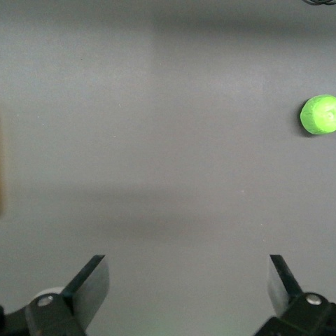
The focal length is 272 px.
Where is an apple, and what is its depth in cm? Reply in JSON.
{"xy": [323, 114], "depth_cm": 47.5}
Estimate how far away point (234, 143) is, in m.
0.554
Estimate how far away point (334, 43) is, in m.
0.518
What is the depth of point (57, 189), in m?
0.577
